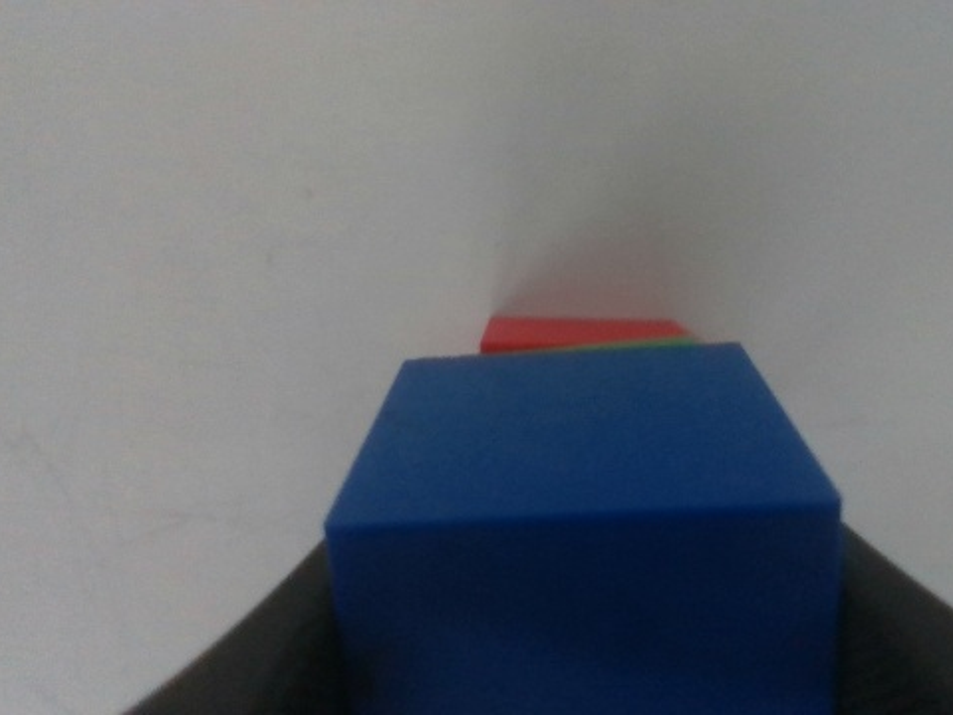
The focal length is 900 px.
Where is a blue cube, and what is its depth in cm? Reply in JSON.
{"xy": [586, 519], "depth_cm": 9.9}
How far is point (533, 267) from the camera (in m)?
0.246
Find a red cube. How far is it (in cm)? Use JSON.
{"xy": [582, 332], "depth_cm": 24.4}
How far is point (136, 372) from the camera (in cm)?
24.1
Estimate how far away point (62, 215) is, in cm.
23.4
